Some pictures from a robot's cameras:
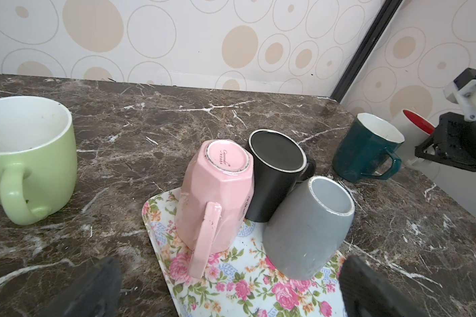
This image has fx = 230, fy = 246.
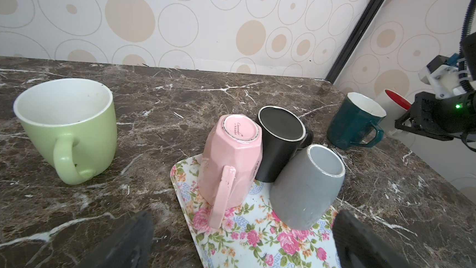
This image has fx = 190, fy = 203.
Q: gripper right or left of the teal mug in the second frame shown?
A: left
